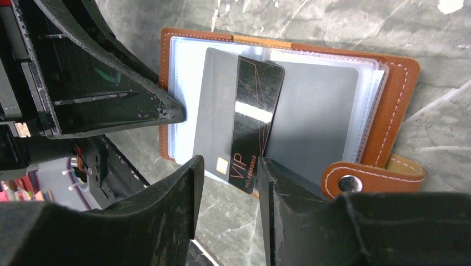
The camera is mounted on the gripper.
If the leather cover at (388, 173) were shoved to the right across the picture, would it head toward the edge or the middle?
1: the edge
2: the middle
1
If the grey card at (312, 113) slid straight toward the gripper, which way would it move across this image, left or right?
1: right
2: left
2
